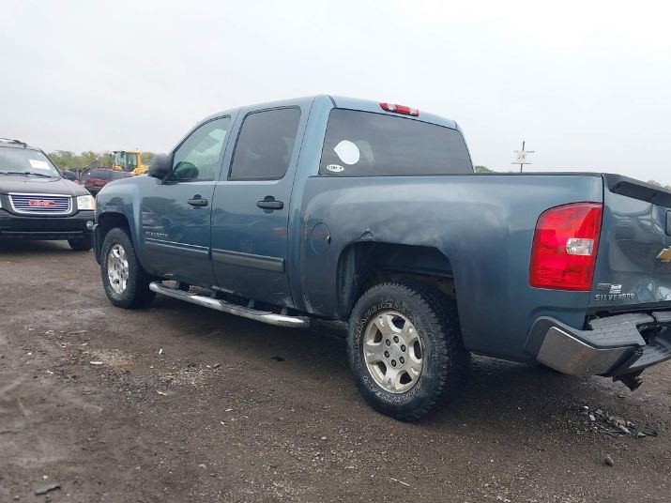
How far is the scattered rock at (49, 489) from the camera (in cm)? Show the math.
Endpoints: (35, 494), (60, 484)
Real size: about 11.9 cm
Size in the image = sqrt((60 - 35)^2 + (494 - 484)^2) = 27 px
Focal length: about 570 px
Distance from the camera = focal length * real size / size in the image = 570 * 11.9 / 27 = 251.2 cm
